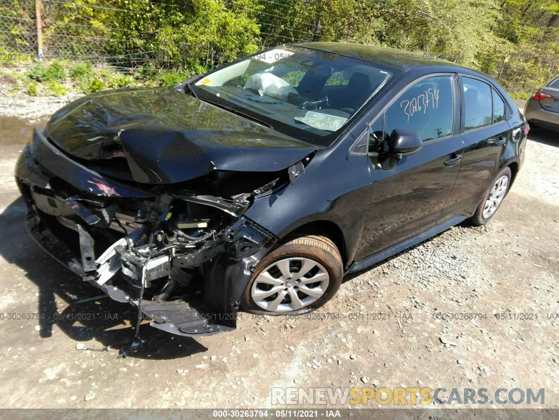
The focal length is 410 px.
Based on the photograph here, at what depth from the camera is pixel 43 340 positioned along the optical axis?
2.57 m

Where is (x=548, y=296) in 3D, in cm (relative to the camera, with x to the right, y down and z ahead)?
(251, 81, 386)

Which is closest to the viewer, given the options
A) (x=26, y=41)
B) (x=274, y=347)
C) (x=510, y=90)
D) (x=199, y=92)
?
(x=274, y=347)

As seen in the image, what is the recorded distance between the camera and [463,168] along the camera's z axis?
150 inches

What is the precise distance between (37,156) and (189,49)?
560cm

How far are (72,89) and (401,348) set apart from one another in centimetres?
638

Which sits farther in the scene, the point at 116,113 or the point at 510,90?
the point at 510,90

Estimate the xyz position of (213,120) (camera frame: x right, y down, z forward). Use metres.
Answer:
(-0.47, -0.64, 2.94)

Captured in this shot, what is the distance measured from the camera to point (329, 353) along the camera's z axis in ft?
9.35

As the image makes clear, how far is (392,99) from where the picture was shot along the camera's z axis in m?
3.08

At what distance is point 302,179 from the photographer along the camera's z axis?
263 cm

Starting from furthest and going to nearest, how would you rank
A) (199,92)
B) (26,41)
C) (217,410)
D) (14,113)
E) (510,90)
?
1. (510,90)
2. (26,41)
3. (14,113)
4. (199,92)
5. (217,410)

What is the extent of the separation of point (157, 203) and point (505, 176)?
410cm

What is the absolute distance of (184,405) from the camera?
233cm

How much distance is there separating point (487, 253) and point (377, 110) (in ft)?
7.92

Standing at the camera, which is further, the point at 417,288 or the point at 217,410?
the point at 417,288

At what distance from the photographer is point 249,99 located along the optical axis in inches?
136

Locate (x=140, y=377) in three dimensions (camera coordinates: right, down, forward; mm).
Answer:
(-820, 986, 2434)

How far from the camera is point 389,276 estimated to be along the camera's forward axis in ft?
12.3

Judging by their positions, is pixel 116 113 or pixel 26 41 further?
pixel 26 41

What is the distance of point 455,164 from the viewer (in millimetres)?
3646

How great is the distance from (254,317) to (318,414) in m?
0.83

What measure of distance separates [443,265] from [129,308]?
293cm
